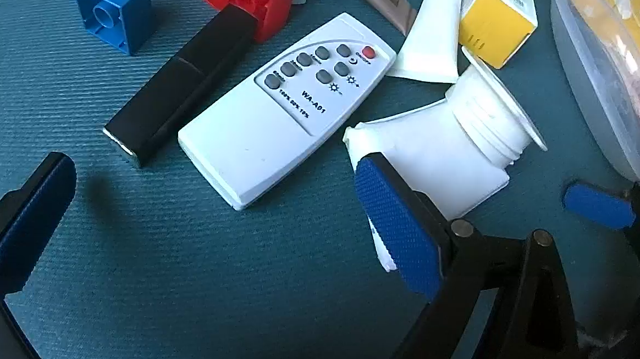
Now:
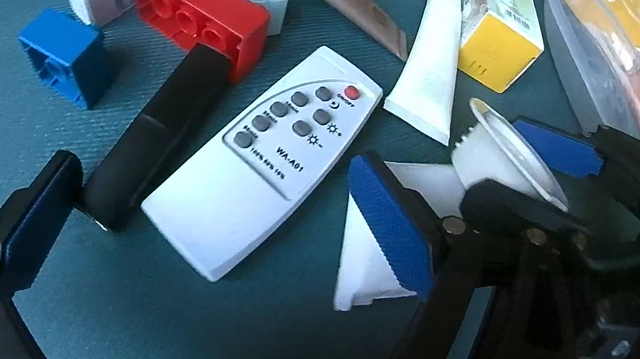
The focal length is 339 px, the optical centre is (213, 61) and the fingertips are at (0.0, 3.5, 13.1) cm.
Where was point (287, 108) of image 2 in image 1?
[312, 59]
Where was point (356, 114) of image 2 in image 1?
[372, 70]
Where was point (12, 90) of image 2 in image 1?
[54, 40]
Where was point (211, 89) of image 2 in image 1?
[240, 42]
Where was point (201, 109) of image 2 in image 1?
[230, 59]
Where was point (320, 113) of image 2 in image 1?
[341, 66]
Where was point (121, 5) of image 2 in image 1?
out of view
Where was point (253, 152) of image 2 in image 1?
[281, 93]
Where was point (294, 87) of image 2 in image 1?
[318, 42]
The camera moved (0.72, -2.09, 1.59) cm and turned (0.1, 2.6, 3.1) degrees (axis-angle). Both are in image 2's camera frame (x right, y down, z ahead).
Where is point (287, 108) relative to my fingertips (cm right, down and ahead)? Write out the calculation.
In image 1: (312, 59)
Lens distortion: small
Corrected for the turn = (312, 59) rotated by (-0.1, -2.6, -3.1) degrees = (295, 55)
Disparity in y = 55 - 108 = -53 px
Pixels from centre = 55 - 61 = -6 px
Depth = (focal length × move down - pixels from centre × move ahead) / disparity = (339 × (-2.09) - (-6) × 1.59) / (-53) = (-708.51 - (-9.54)) / (-53) = -698.97 / (-53) = 13.2 cm
Right of the camera = (x - centre x) × depth / focal length = (287 - 213) × 13.2 / 339 = 2.9 cm
Down from the camera = (y - centre y) × depth / focal length = (108 - 61) × 13.2 / 339 = 1.8 cm
From the fingertips = (right, down, depth) - fingertips = (2.9, 1.8, 13.2) - (0.0, 3.5, 13.1) = (2.9, -1.7, 0.1) cm
Between the fingers? maybe
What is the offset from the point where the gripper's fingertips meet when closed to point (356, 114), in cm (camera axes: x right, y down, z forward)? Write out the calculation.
In image 1: (372, 70)
Lens distortion: too large to triangulate
Depth ≈ 12.9 cm
Right of the camera ≈ 5.9 cm
Down from the camera ≈ 2.2 cm
From the fingertips = (right, down, depth) - fingertips = (5.9, 2.2, 12.9) - (0.0, 3.5, 13.1) = (5.9, -1.3, -0.2) cm
Between the fingers? no
